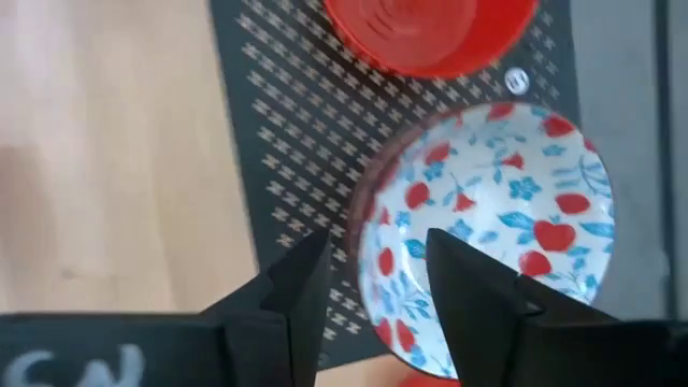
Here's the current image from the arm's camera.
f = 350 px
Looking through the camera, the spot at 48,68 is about 31.8 cm away.
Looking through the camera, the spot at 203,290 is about 35.7 cm away.
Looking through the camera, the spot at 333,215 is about 21.9 cm away.
